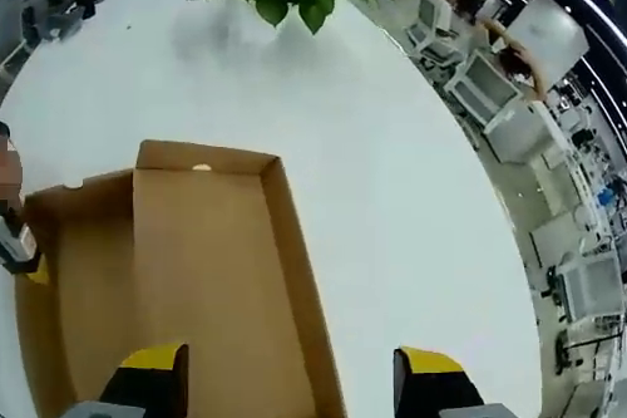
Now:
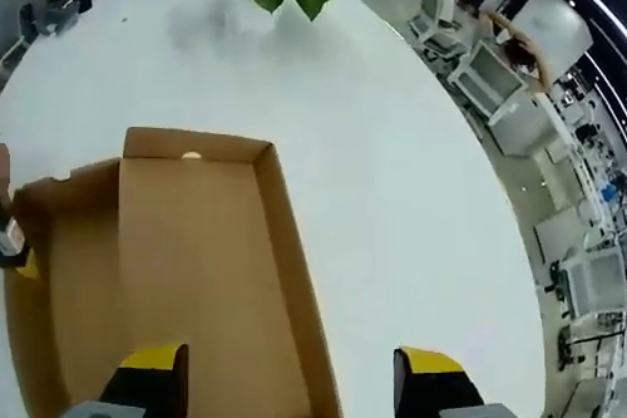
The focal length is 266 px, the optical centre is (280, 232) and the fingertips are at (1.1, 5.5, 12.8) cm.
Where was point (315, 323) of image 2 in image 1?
[320, 327]
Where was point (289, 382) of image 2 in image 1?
[294, 382]
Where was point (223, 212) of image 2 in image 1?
[233, 222]
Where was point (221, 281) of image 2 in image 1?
[231, 287]
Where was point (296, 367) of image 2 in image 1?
[301, 368]
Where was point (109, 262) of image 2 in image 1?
[118, 269]
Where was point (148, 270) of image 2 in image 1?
[163, 277]
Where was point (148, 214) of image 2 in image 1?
[161, 224]
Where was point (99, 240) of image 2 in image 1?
[108, 247]
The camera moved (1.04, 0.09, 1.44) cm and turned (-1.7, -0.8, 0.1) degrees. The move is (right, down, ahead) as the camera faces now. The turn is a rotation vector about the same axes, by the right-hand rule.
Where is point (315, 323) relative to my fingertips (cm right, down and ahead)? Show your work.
Match in image 1: (320, 327)
Lens distortion: small
With the camera's turn undone = (320, 327) rotated by (1.7, 0.8, -0.1) degrees = (324, 318)
Parallax in x = 324 - 315 = 9 px, too small to triangulate
Estimated depth ≈ 23.8 cm
Right of the camera ≈ 3.2 cm
Down from the camera ≈ 8.6 cm
From the fingertips = (right, down, depth) - fingertips = (3.2, 8.6, 23.8) - (1.1, 5.5, 12.8) = (2.1, 3.1, 11.0) cm
Would closing now pinch that exact spot? no
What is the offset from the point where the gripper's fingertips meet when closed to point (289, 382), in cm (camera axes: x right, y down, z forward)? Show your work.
Match in image 1: (294, 382)
Lens distortion: too large to triangulate
Estimated depth ≈ 22.6 cm
Right of the camera ≈ 0.8 cm
Down from the camera ≈ 14.4 cm
From the fingertips = (right, down, depth) - fingertips = (0.8, 14.4, 22.6) - (1.1, 5.5, 12.8) = (-0.3, 8.9, 9.8) cm
Would closing now pinch that exact spot? no
